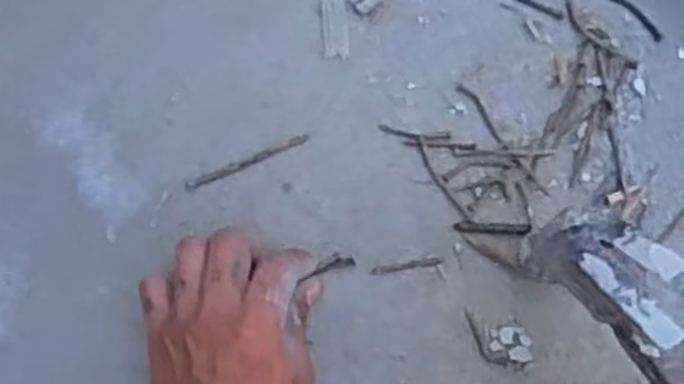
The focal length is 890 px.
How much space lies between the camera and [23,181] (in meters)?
0.478

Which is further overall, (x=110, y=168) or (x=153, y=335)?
(x=110, y=168)

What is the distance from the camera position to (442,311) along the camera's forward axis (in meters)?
0.463

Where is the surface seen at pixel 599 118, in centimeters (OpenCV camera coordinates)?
(12.9, -3.8, 46.0)

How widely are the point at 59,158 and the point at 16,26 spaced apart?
3.27 inches

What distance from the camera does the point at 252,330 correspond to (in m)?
0.397

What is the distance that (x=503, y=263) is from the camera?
18.14 inches

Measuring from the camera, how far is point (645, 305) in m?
0.321

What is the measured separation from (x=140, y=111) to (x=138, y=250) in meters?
0.077

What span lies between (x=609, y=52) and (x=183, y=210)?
0.235 m

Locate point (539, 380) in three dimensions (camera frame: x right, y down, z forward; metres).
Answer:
(0.097, 0.093, 0.458)

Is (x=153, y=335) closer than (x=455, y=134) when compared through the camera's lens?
Yes

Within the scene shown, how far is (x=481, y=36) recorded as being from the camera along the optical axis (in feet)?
1.536

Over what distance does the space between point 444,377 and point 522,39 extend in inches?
7.02

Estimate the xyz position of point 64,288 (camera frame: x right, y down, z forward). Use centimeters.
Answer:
(-15.3, 5.3, 47.8)

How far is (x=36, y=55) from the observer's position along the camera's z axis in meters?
0.487

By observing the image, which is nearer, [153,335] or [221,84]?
[153,335]

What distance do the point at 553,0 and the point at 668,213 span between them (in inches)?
4.77

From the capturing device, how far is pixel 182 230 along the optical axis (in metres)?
0.472

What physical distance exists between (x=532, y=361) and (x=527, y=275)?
1.69 inches

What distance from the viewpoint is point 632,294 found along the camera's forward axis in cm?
32.4
